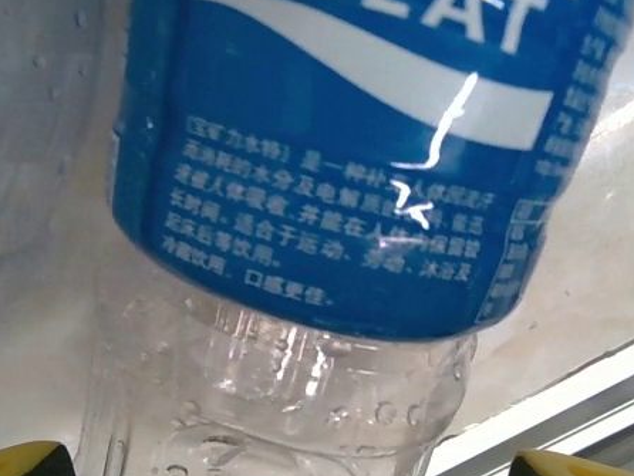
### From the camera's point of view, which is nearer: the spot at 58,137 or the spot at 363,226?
The spot at 363,226

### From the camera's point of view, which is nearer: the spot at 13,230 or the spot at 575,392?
The spot at 13,230

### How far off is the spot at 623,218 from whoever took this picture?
12.8 cm

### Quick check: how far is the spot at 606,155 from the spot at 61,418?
14.0 cm

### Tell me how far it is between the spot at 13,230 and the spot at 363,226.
9.1 cm

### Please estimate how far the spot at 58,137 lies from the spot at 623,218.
12.3 cm

